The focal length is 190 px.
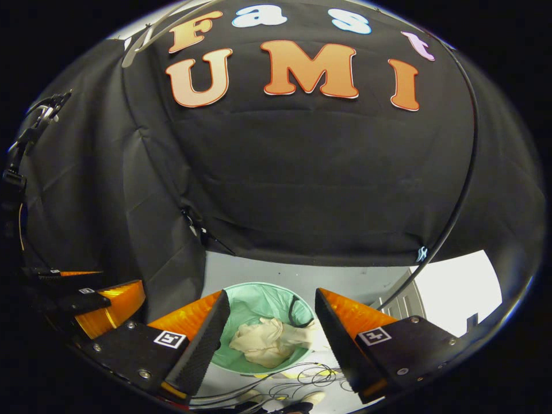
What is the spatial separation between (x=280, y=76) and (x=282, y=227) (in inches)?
34.37

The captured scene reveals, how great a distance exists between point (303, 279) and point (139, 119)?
147.7cm

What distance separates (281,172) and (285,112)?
311 millimetres

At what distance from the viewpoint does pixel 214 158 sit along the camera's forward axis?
0.832 metres

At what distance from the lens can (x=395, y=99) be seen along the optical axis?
543mm

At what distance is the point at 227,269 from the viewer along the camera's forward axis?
118.3 centimetres

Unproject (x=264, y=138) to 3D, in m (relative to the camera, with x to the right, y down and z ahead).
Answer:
(-0.046, -0.337, 0.738)

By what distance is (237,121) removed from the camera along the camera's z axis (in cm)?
70.1

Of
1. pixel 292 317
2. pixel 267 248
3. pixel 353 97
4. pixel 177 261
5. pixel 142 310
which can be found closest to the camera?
pixel 292 317

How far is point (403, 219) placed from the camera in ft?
3.064

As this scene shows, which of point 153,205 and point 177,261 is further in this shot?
point 177,261

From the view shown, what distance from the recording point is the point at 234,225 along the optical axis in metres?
1.127

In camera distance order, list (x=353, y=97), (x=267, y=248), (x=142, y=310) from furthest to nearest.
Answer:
(x=267, y=248) → (x=142, y=310) → (x=353, y=97)

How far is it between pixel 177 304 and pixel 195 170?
94.6cm

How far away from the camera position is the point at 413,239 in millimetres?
1023

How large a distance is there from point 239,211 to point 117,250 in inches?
28.45

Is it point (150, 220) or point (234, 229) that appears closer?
point (150, 220)

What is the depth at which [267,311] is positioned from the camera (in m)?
0.606

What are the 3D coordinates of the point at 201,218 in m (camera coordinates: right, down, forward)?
(-0.496, 0.083, 1.146)

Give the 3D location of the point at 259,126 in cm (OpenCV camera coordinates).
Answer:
(-6.6, -39.1, 70.6)

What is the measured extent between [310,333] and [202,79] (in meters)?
1.109

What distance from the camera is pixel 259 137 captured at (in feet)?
2.423

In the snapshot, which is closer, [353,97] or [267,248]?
[353,97]
